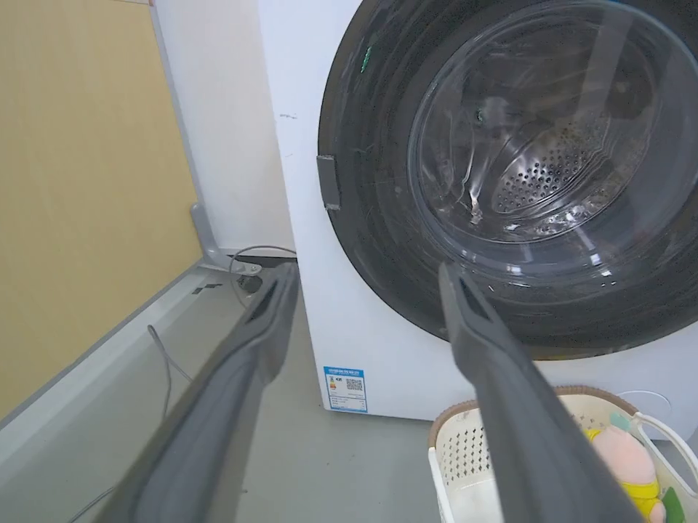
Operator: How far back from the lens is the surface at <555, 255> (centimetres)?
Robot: 44.6cm.
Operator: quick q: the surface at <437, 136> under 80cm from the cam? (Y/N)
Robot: Y.
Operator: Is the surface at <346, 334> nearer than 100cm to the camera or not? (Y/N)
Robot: Y.
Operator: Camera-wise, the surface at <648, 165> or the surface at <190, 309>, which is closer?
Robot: The surface at <648, 165>.
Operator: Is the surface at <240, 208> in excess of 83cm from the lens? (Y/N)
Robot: Y.
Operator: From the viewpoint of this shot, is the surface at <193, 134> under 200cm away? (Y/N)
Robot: Y.
